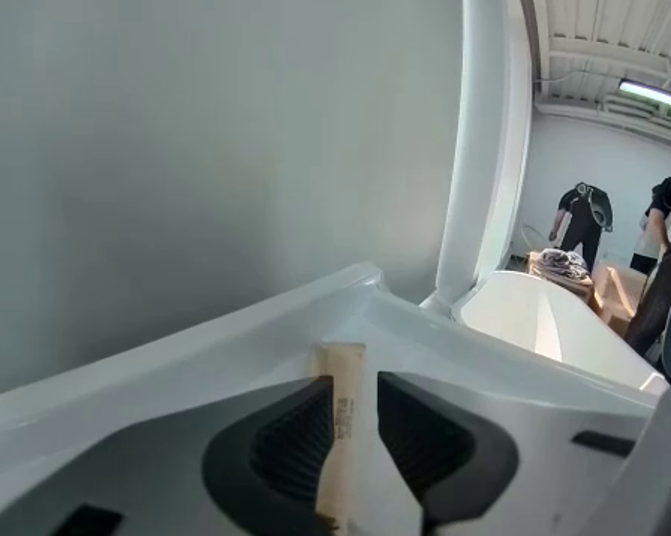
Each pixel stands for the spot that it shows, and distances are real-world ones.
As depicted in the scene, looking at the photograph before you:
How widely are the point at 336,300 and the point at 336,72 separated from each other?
1.223 ft

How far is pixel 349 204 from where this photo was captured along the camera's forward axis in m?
0.440

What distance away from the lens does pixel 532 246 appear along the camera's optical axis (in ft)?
7.354

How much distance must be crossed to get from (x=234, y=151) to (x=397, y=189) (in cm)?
41.5

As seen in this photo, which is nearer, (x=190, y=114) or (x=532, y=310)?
(x=190, y=114)

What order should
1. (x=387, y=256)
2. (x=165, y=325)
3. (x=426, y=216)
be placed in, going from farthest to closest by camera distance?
(x=426, y=216)
(x=387, y=256)
(x=165, y=325)

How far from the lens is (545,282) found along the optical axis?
3.606 ft

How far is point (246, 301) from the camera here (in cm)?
33.5

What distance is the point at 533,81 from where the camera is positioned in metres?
1.803

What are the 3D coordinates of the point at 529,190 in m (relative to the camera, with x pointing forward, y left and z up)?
(2.410, -2.688, 1.082)

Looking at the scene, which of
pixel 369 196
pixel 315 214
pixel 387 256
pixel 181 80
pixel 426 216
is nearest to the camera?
pixel 181 80

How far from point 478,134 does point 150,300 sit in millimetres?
1103

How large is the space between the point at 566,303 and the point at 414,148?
52.05 inches

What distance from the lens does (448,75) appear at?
58.6cm

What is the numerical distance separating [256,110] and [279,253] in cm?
21.1

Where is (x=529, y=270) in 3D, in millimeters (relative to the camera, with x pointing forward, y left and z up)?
(1312, -1407, -24)

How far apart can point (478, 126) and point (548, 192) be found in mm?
2858

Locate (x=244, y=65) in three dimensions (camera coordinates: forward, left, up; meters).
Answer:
(0.219, 0.120, 0.254)

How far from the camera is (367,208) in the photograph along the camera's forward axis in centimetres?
48.6

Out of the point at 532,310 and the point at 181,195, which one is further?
the point at 532,310

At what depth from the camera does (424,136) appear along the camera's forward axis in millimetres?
576

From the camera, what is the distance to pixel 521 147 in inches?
51.37

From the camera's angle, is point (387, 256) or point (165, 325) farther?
point (387, 256)
